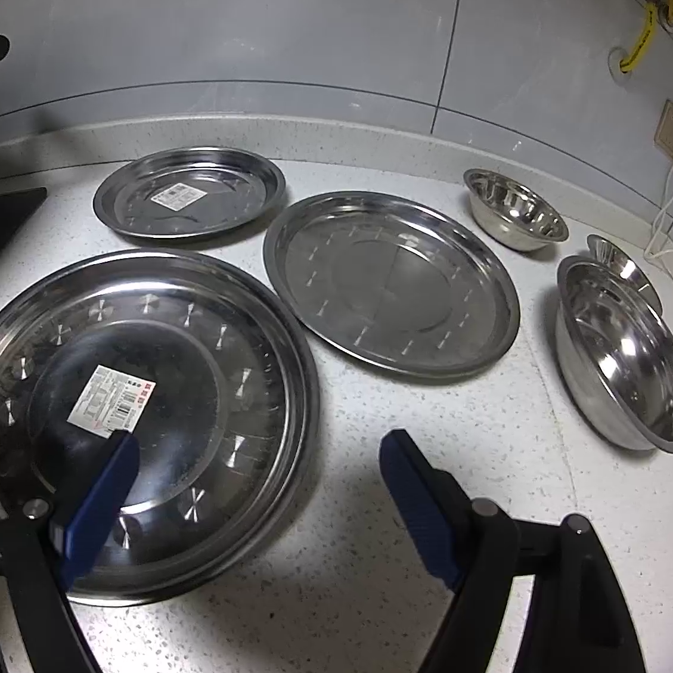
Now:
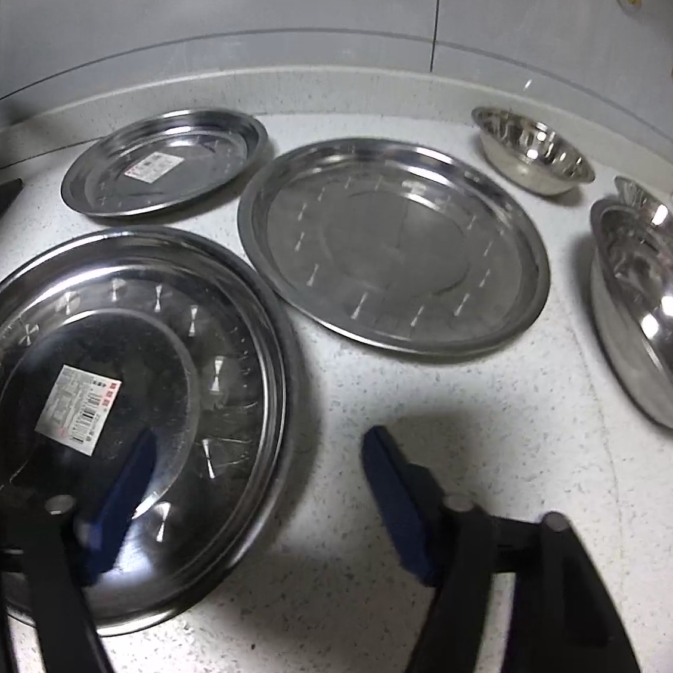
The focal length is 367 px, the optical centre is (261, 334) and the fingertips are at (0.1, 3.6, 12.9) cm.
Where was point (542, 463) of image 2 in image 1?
[508, 469]
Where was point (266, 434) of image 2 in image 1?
[287, 433]
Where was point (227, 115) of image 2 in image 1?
[249, 157]
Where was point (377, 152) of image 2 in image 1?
[381, 206]
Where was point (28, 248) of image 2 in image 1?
[57, 256]
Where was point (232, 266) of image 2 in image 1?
[259, 294]
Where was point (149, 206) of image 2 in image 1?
[177, 233]
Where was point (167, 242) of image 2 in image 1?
[199, 266]
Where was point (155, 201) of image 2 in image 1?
[182, 229]
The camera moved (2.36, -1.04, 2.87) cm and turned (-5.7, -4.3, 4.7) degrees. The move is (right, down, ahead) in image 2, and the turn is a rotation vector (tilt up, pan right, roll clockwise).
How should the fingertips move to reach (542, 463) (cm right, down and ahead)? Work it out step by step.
In image 1: (508, 469)
Lens distortion: too large to triangulate
Estimated depth: about 11.0 cm
Right of the camera: about 11.5 cm
Down from the camera: about 5.3 cm
From the fingertips = (right, down, depth) - fingertips = (11.5, 5.3, 11.0) - (0.1, 3.6, 12.9) = (11.4, 1.7, -1.9) cm
Between the fingers? no
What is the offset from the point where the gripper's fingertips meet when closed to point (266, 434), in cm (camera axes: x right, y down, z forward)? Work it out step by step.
In image 1: (287, 433)
Lens distortion: small
With the camera's turn undone = (287, 433) rotated by (5.7, 4.3, -4.7) degrees = (320, 392)
Disparity in x = 320 - 266 = 54 px
Pixels from centre = 320 - 261 = 59 px
Depth = (focal length * move right - pixels from centre * move ahead) / disparity = (367 * 2.36 - 59 * 2.87) / 54 = (866.12 - 169.33) / 54 = 696.79 / 54 = 12.9 cm
Right of the camera = (x - centre x) * depth / focal length = (266 - 261) * 12.9 / 367 = 0.2 cm
Down from the camera = (y - centre y) * depth / focal length = (434 - 334) * 12.9 / 367 = 3.5 cm
From the fingertips = (right, down, depth) - fingertips = (0.2, 3.5, 12.9) - (0.1, 3.6, 12.9) = (0.1, -0.1, 0.0) cm
Between the fingers? yes
